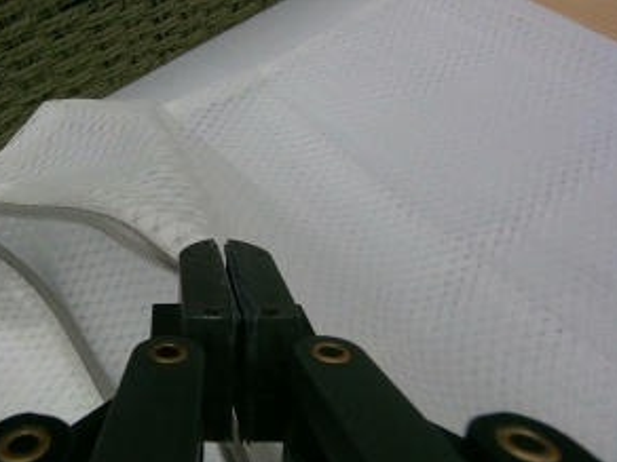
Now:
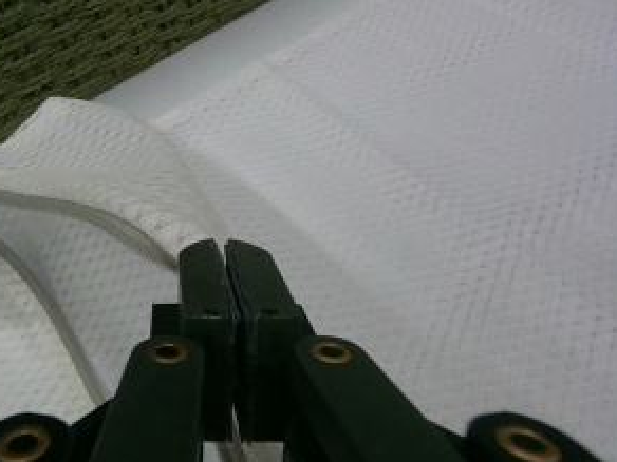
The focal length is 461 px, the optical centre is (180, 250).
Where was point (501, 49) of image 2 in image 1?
[472, 69]
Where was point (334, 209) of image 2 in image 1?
[320, 218]
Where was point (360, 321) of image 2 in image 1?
[342, 322]
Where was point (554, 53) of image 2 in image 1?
[518, 75]
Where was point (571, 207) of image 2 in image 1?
[527, 220]
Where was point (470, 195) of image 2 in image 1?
[440, 207]
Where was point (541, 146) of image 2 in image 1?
[504, 163]
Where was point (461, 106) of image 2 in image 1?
[435, 123]
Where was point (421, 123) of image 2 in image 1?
[399, 138]
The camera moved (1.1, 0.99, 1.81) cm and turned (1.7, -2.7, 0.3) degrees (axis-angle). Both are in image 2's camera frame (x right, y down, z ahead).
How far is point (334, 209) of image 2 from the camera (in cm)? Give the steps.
Same point in image 1: (320, 218)
Lens distortion: small
Without the rotation = (320, 218) rotated by (-1.7, 2.7, -0.3) degrees = (344, 231)
Disparity in y = 231 - 209 = 22 px
Pixels from centre = 231 - 250 = -19 px
Depth = (focal length · move down - pixels from centre · move ahead) / disparity = (461 · 0.99 - (-19) · 1.81) / 22 = (456.39 - (-34.39)) / 22 = 490.78 / 22 = 22.3 cm
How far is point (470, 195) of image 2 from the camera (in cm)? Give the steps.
Same point in image 1: (440, 207)
Lens distortion: small
Without the rotation = (440, 207) rotated by (-1.7, 2.7, -0.3) degrees = (469, 218)
Disparity in y = 218 - 195 = 23 px
Pixels from centre = 218 - 250 = -32 px
Depth = (focal length · move down - pixels from centre · move ahead) / disparity = (461 · 0.99 - (-32) · 1.81) / 23 = (456.39 - (-57.92)) / 23 = 514.31 / 23 = 22.4 cm
